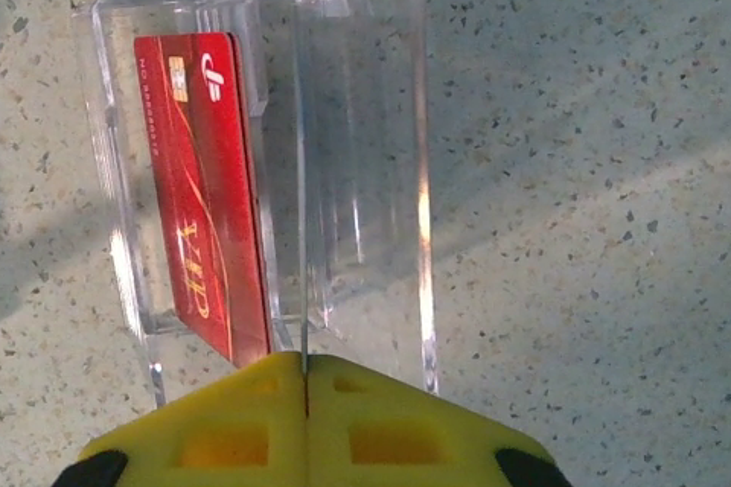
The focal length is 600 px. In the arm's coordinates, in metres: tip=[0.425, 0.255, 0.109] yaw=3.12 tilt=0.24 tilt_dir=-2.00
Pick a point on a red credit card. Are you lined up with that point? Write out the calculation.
Red credit card: at (207, 187)
Spot straight below the gripper: (276, 202)
Error right in the picture ≈ -0.018 m
Error up in the picture ≈ 0.016 m
Picture right, in the arm's axes = (cos(yaw), sin(yaw)) = (cos(3.12), sin(3.12)) = (-1.000, 0.022)
Picture up, in the arm's axes = (-sin(yaw), cos(yaw)) = (-0.022, -1.000)
Move = error right × picture right + error up × picture up = -0.018 × (-1.000, 0.022) + 0.016 × (-0.022, -1.000) = (0.018, -0.016) m
Target = tip + move = (0.425, 0.255) + (0.018, -0.016) = (0.443, 0.239) m
Length of the move = √(0.018² + (-0.016)²) = 0.024 m
Lined up (within 0.02 m)? 0.024 ≥ 0.02, so no
